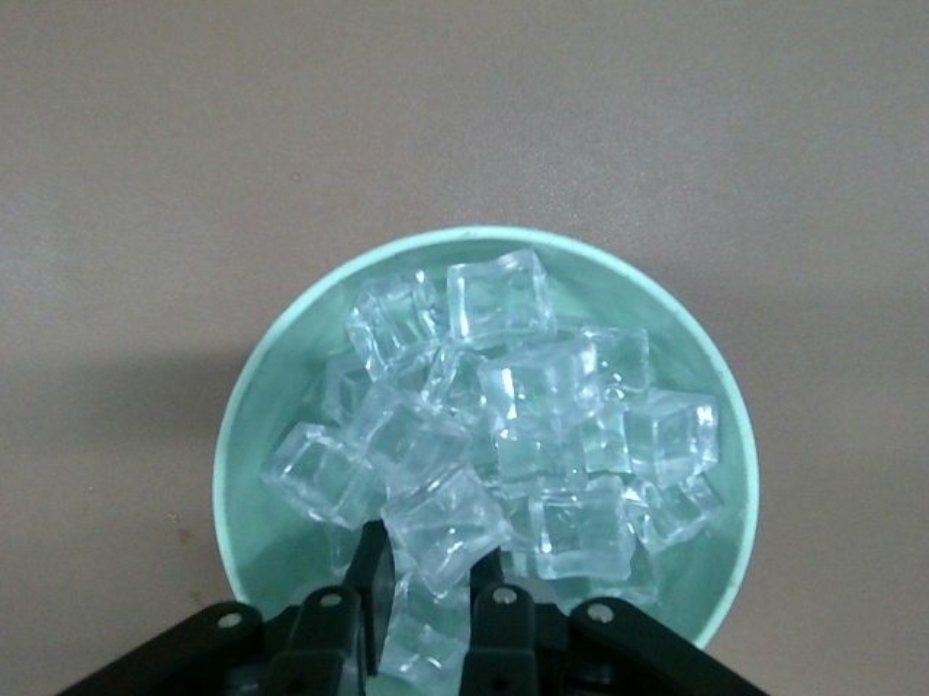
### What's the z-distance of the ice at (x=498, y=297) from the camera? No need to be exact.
roughly 15 centimetres

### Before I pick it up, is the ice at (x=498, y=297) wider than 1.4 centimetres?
yes

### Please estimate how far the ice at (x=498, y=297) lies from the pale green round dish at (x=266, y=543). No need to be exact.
roughly 9 centimetres

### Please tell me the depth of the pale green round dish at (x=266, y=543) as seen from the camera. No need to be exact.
roughly 15 centimetres

